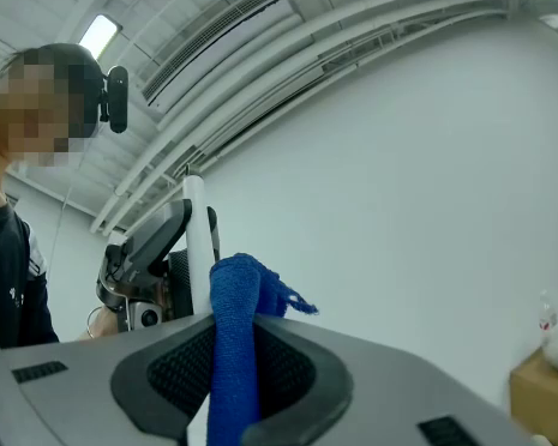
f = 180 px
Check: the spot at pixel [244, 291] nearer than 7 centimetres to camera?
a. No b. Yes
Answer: a.
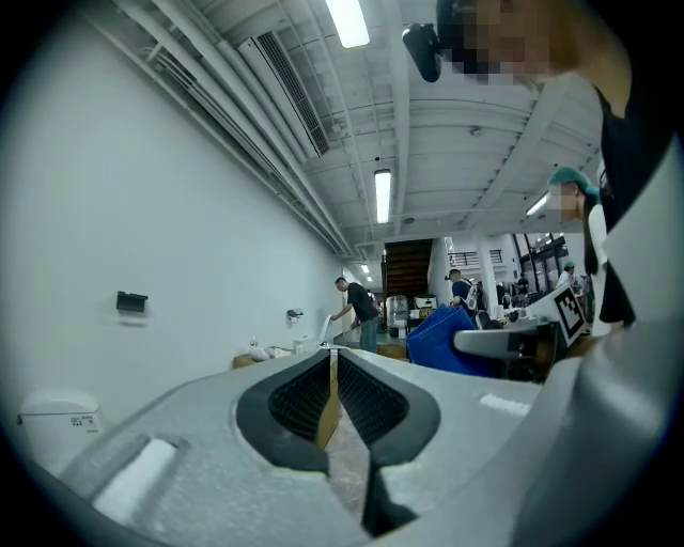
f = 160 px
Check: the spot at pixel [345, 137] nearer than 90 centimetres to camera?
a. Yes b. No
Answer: b.
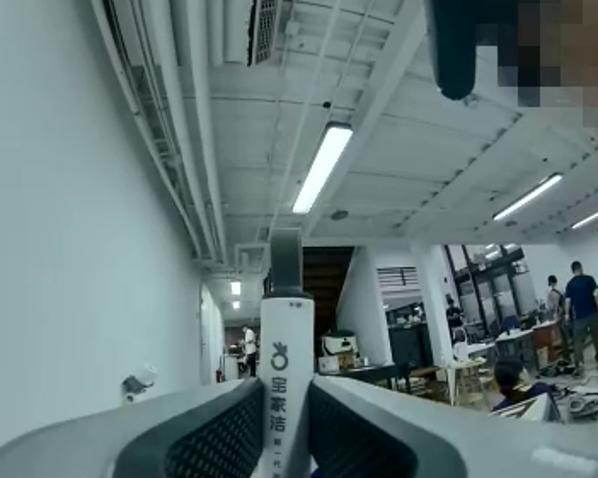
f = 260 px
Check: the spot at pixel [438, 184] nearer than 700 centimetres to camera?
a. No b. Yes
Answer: b.
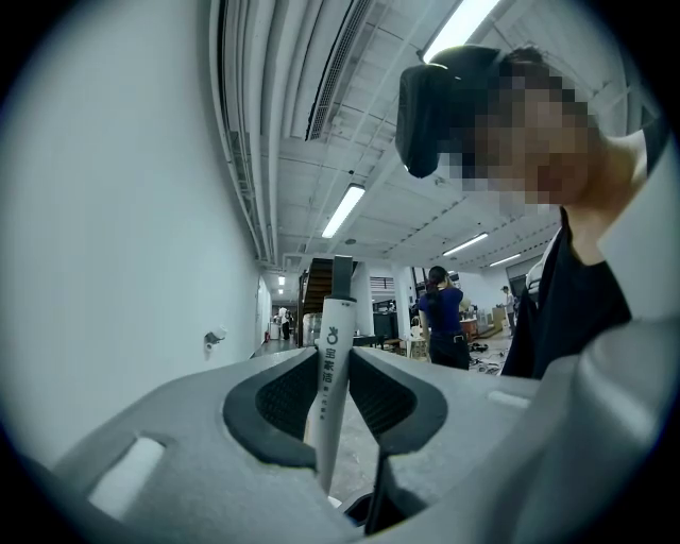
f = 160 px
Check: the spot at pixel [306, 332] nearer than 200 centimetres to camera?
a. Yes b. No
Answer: b.
